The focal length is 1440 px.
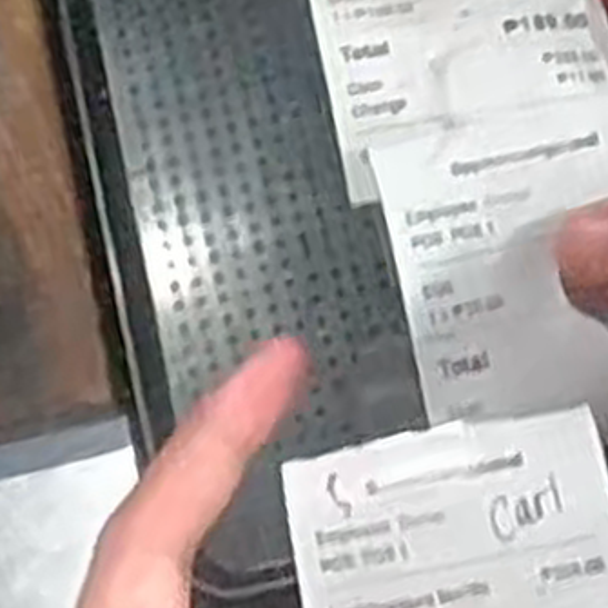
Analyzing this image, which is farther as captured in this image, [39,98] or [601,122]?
[39,98]

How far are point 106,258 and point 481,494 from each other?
1.262ft

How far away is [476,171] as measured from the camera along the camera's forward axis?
0.841 ft

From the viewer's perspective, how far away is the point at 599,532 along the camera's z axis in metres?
0.25

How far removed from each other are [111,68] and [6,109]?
0.195 feet

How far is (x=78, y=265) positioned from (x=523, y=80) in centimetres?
37.3

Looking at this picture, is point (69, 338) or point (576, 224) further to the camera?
point (69, 338)

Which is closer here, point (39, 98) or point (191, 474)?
point (191, 474)

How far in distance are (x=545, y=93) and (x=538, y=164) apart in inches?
0.58

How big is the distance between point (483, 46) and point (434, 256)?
4.4 centimetres

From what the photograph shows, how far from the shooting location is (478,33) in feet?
0.88

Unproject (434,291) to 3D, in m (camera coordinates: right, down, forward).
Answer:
(0.023, -0.002, 0.254)

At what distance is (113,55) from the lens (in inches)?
26.22

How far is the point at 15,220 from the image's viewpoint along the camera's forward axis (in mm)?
613

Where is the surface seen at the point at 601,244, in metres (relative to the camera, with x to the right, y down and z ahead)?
(0.053, -0.011, 0.252)

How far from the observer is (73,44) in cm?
65.4

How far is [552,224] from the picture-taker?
10.09 inches

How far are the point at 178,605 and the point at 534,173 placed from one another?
9.8 centimetres

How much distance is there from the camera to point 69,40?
0.65 m

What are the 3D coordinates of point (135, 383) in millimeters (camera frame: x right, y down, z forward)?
(-70, 33, 606)

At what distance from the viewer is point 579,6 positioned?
0.880 ft
